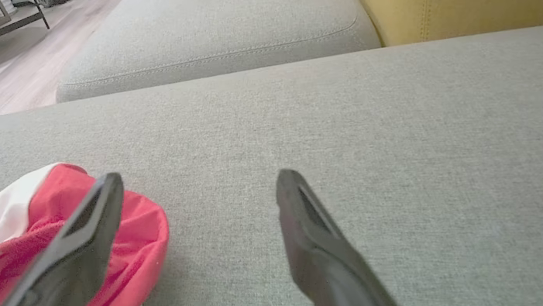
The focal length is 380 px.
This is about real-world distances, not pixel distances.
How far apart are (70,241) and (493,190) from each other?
235mm

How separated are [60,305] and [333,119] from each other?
0.886ft

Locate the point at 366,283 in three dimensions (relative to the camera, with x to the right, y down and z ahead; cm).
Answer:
(1.7, 2.4, 7.6)

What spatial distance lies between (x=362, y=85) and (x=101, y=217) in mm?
305

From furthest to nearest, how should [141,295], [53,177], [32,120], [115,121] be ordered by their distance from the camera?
[32,120] → [115,121] → [53,177] → [141,295]

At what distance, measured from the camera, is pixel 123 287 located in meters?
0.170

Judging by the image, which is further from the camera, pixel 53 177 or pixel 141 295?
pixel 53 177

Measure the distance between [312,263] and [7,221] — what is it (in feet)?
0.587

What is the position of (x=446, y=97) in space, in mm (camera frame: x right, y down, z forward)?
(131, -42, 322)

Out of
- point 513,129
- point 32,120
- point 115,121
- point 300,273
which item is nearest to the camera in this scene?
point 300,273

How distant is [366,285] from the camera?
76 millimetres

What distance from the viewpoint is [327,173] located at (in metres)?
0.266

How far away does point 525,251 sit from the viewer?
0.211 metres

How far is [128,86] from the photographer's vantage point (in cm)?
60.2

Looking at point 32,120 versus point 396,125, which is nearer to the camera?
point 396,125

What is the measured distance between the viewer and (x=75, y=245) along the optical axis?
0.243 feet

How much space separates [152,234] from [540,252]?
0.193m

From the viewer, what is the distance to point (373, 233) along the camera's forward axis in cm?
22.6

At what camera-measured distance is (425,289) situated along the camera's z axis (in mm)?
200

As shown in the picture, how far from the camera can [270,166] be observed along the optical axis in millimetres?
277

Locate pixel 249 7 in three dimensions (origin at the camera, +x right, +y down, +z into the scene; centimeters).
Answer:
(-3.8, -24.6, 64.8)

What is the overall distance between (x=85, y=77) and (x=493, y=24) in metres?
0.590
